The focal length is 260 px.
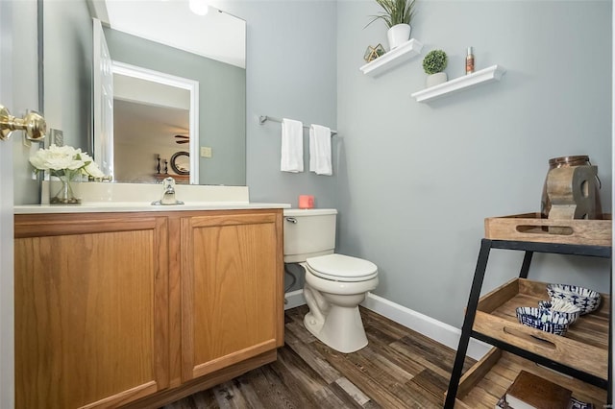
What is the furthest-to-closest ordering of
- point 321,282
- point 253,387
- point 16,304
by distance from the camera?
point 321,282
point 253,387
point 16,304

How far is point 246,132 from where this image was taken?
69.7 inches

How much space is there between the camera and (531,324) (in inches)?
32.1

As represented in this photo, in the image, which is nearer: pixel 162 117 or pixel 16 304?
pixel 16 304

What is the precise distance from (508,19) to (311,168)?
1311 millimetres

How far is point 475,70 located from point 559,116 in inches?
17.1

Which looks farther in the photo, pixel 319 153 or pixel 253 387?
pixel 319 153

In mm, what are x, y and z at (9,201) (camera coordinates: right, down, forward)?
(-590, -7, 521)

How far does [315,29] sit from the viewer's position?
2.08 metres

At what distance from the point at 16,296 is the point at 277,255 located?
0.88 metres

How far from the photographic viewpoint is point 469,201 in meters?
1.38

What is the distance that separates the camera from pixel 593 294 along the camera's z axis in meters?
0.93

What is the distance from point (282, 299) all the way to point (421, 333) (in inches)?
35.7

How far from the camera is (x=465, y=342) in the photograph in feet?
2.97

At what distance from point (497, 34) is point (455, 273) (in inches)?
48.0

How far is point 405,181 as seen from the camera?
5.54ft

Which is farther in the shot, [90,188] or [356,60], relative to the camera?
[356,60]

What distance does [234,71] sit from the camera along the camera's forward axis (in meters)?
1.72

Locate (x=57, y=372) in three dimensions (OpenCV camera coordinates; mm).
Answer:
(-797, 537, 838)

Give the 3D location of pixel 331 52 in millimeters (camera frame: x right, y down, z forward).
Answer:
(194, -1253, 2164)

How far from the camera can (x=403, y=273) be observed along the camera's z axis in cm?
171

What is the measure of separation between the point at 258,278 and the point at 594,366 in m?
1.13

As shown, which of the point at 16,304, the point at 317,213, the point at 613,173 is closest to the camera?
the point at 613,173
